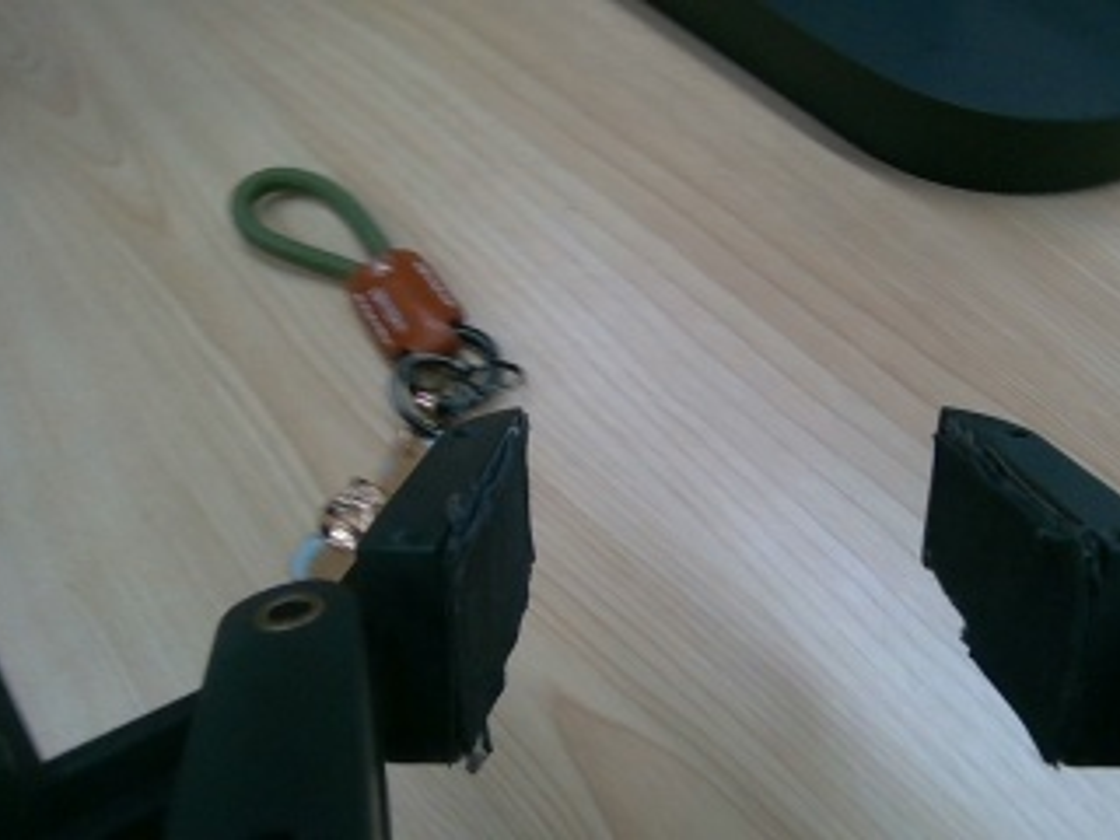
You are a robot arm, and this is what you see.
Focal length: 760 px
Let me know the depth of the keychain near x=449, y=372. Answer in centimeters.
21.0 centimeters

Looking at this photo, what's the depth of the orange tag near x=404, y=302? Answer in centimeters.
21.7 centimeters

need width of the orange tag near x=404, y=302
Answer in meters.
0.025 meters

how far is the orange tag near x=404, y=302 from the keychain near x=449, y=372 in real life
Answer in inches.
1.0 inches

